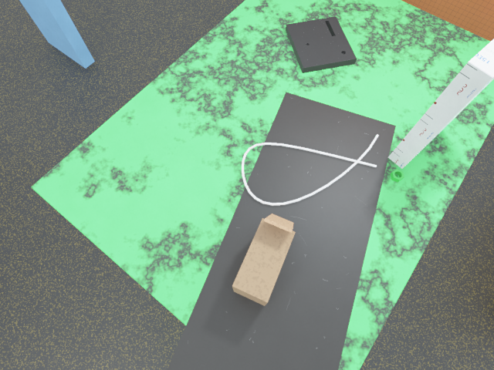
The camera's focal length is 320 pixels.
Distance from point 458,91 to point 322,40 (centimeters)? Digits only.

36

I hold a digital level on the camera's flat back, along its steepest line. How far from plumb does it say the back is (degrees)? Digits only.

66

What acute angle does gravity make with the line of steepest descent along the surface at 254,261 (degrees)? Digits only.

90

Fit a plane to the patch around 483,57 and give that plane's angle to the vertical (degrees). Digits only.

90

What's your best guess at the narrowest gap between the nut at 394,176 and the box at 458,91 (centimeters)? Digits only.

1

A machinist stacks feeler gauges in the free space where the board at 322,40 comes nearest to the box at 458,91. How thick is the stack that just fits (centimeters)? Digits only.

19

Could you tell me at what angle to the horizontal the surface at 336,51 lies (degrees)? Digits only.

1

